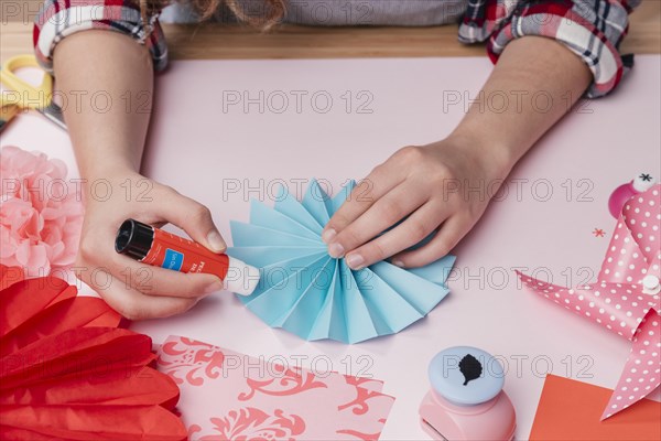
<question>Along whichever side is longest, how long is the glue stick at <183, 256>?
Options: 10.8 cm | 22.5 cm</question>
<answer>10.8 cm</answer>
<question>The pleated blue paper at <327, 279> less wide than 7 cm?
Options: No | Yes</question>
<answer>No</answer>
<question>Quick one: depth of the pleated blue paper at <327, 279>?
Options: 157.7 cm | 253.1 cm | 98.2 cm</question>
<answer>98.2 cm</answer>
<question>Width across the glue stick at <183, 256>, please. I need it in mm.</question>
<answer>23 mm</answer>
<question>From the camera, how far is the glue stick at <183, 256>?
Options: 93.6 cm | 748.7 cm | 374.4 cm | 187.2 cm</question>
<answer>93.6 cm</answer>
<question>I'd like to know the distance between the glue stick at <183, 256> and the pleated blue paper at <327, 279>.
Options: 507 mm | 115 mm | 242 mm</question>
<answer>115 mm</answer>
